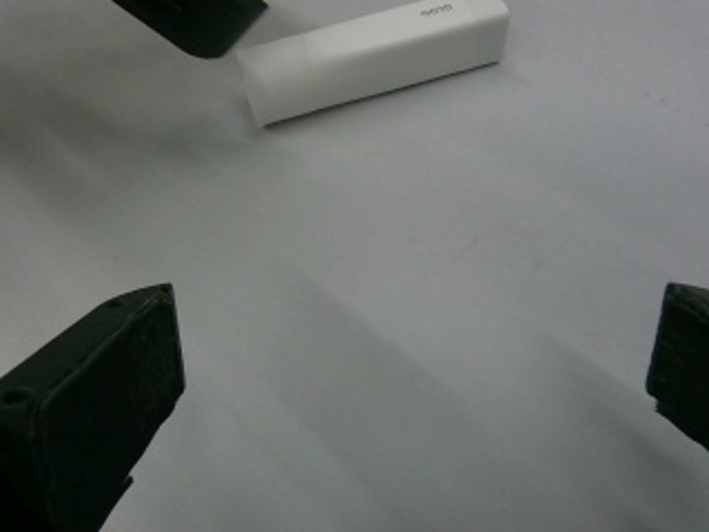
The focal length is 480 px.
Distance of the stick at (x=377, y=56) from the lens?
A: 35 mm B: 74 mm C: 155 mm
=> C
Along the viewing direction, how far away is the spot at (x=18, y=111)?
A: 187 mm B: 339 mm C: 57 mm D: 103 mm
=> A
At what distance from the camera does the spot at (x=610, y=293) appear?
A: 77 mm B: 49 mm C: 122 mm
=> C
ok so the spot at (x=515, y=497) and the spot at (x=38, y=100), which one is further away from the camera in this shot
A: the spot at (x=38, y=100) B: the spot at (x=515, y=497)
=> A
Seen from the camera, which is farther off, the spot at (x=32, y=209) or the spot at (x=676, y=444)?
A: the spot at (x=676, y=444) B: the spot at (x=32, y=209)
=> B
